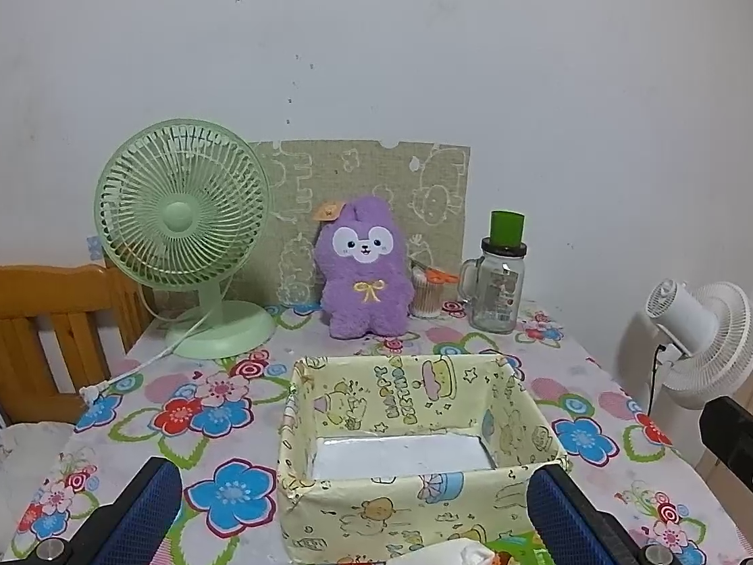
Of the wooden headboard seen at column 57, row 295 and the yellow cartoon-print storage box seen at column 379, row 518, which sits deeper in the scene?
The wooden headboard

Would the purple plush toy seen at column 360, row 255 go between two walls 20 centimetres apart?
Yep

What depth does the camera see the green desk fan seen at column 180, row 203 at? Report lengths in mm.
Around 415 millimetres

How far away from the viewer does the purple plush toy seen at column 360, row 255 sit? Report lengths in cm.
Around 59.6 centimetres

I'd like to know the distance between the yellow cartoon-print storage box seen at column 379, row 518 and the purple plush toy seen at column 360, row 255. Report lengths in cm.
Around 42.0 centimetres

